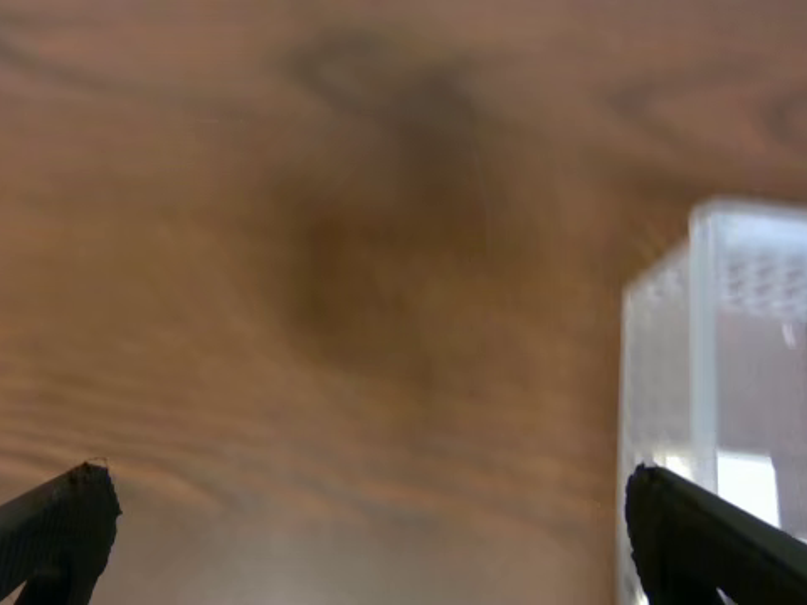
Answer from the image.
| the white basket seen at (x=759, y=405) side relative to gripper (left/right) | right |
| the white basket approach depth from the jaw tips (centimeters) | 16.0 |
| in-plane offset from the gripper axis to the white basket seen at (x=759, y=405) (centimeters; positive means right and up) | (20.6, -10.0) |
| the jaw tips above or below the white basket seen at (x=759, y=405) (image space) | below |
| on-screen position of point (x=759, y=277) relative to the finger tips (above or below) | above |
